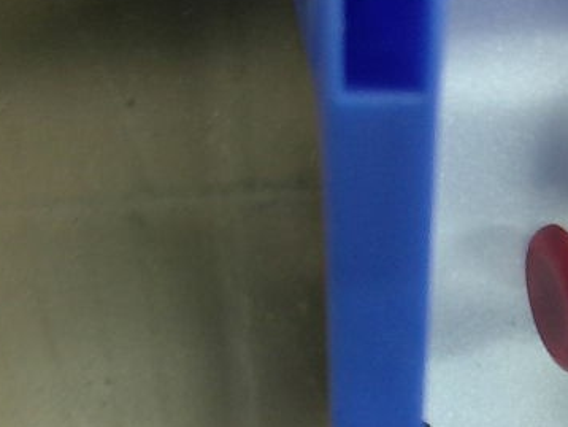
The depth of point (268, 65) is 251 millimeters.
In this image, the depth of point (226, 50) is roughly 248 millimeters.
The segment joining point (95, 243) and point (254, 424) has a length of 103 millimeters.
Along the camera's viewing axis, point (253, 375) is 300 millimeters out.
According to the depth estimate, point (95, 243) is 272 millimeters from the camera.
